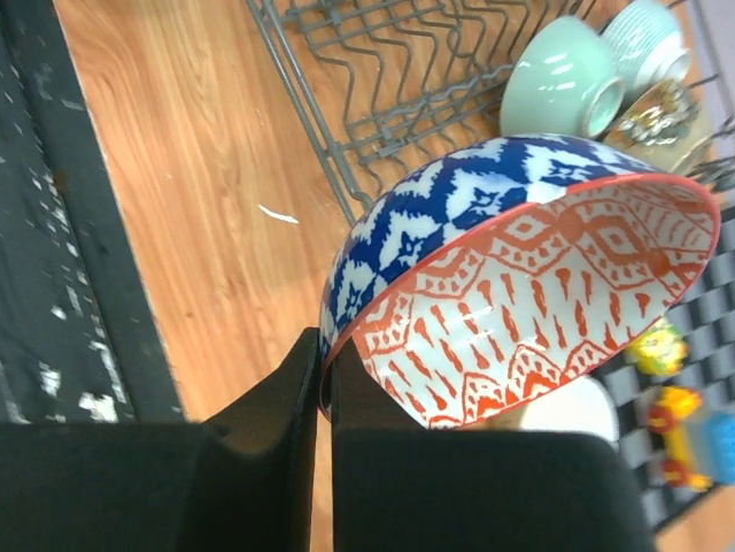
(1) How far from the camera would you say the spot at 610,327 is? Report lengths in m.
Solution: approximately 0.174 meters
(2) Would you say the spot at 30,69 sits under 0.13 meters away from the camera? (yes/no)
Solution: no
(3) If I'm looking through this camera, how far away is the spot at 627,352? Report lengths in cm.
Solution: approximately 53.6 centimeters
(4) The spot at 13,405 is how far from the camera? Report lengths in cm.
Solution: approximately 30.3 centimeters
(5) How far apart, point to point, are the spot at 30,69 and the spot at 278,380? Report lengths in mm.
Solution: approximately 338 millimeters
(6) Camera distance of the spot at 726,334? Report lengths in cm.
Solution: approximately 61.9 centimeters
